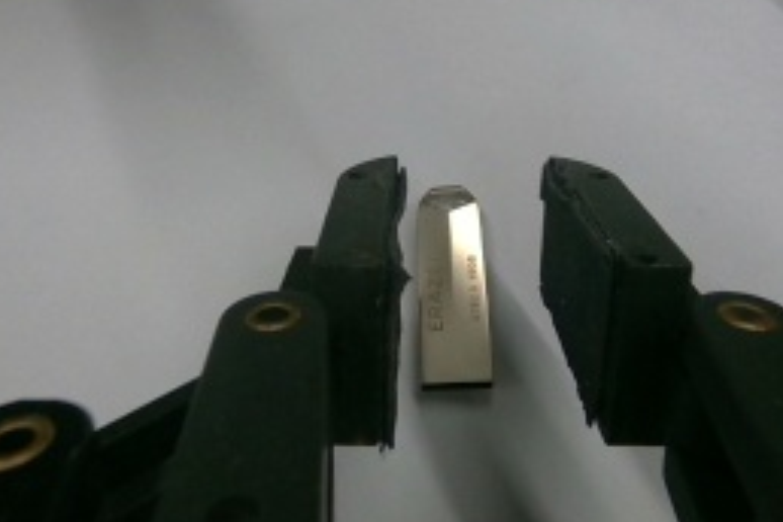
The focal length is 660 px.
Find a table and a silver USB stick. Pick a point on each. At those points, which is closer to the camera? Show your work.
Table: pixel (232, 37), depth ≈ 16.4 cm
Silver USB stick: pixel (453, 289), depth ≈ 11.9 cm
Comparison: 11.9 < 16.4
Closer to the camera: silver USB stick
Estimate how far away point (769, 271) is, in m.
0.120
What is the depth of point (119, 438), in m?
0.061
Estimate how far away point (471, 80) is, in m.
0.151
